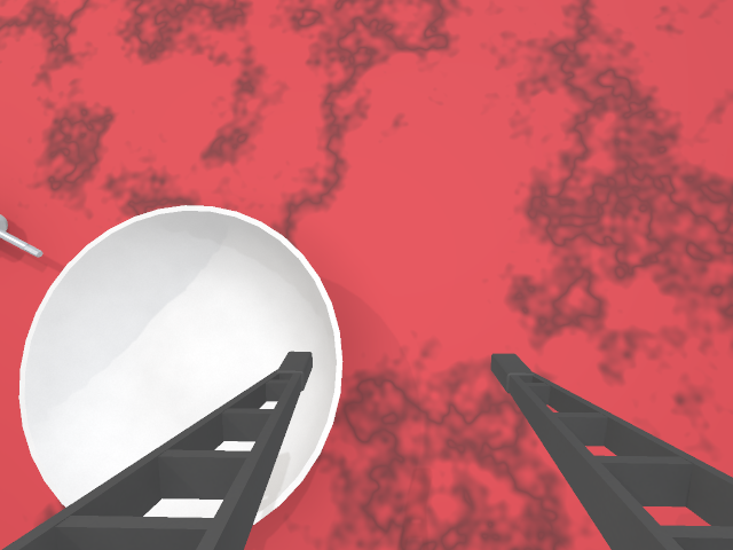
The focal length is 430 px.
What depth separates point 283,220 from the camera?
26.5cm

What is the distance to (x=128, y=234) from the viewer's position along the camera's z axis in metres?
0.237

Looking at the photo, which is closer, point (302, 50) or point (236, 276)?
point (236, 276)

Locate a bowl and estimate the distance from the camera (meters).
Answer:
(173, 348), 0.252 meters

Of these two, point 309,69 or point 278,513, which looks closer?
point 278,513

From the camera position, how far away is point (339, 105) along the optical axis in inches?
10.84

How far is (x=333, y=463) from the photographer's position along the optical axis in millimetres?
237

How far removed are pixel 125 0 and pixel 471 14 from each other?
0.791 feet

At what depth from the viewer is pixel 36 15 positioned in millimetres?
309

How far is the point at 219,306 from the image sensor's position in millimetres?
255

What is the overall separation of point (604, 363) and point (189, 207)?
240 millimetres

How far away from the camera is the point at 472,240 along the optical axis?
0.253 m

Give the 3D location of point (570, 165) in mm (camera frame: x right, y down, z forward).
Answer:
(121, -65, 255)

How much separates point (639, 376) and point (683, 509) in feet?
0.221

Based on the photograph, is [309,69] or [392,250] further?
[309,69]

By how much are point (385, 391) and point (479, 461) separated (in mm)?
62

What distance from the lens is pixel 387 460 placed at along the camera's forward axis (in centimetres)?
23.5

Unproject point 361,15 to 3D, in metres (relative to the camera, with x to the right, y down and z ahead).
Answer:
(-0.003, -0.172, 0.286)
